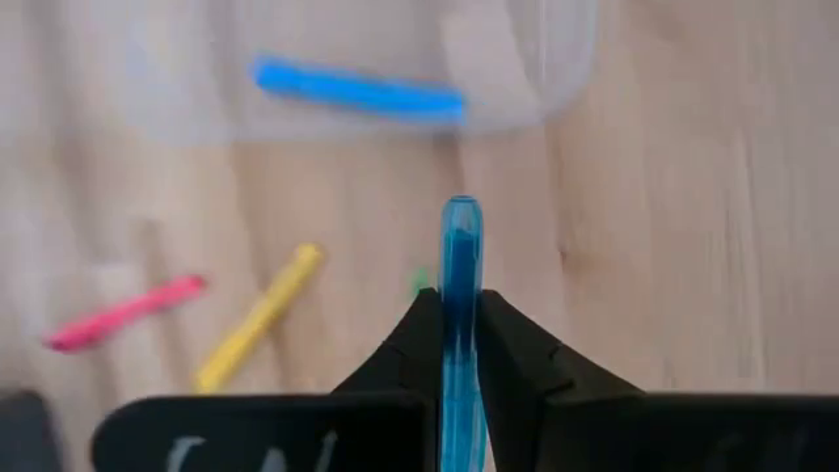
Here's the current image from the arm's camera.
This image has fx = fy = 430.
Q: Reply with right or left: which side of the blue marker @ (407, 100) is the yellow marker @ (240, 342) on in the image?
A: Left.
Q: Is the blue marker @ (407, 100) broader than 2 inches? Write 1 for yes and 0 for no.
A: 0
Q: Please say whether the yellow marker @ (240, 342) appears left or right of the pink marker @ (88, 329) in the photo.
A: Right.
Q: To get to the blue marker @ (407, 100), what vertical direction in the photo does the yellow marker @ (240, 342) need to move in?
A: Up.
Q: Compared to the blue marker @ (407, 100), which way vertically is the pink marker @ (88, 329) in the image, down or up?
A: Down.
